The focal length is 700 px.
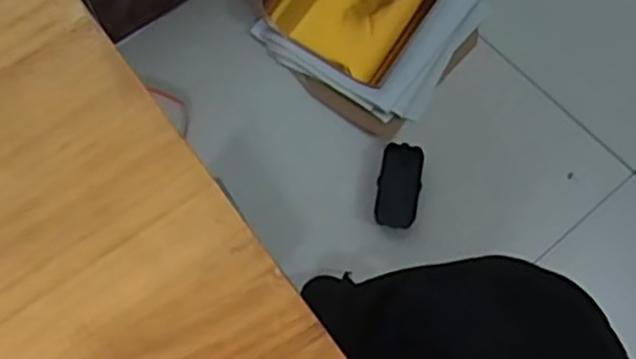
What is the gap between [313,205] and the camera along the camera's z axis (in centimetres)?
88.3

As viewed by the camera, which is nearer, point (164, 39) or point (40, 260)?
point (40, 260)

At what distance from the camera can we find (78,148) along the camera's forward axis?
40.2cm

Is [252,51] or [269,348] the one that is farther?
[252,51]

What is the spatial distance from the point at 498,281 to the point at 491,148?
0.503 meters

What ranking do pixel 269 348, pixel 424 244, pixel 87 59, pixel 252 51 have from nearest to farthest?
pixel 269 348, pixel 87 59, pixel 424 244, pixel 252 51

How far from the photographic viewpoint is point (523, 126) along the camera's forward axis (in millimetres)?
903

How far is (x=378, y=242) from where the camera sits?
0.870 metres

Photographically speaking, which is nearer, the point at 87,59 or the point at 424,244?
the point at 87,59

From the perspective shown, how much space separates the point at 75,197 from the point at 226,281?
10.0cm

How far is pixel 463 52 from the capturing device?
0.953m

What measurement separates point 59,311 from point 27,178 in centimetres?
8.2

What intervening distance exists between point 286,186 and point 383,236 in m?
0.138

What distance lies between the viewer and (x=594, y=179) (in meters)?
0.899

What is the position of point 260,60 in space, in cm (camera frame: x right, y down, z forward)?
(-7.8, -16.4, 96.0)

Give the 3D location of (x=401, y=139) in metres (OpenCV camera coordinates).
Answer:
(0.108, -0.051, 0.905)

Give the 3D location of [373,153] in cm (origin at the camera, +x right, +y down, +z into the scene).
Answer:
(7.3, -3.4, 90.8)

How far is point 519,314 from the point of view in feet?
1.273

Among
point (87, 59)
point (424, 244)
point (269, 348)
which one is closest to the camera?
point (269, 348)

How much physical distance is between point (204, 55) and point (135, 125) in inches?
22.40

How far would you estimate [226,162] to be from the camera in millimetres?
900

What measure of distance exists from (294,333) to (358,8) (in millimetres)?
673

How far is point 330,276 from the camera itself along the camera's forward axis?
82.5 cm
